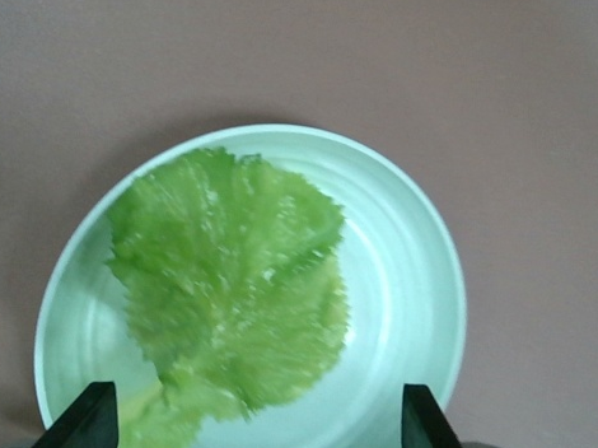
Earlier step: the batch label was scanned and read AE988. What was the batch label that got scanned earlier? AE988
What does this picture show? A green lettuce leaf lies on a round, pale mint-green plate on a plain brownish-grey surface, with the dark tips of a gripper at the bottom edge.
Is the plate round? Yes, it's round.
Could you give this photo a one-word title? Lettuce
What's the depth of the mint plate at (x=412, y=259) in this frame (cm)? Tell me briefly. Depth: 24.8 cm.
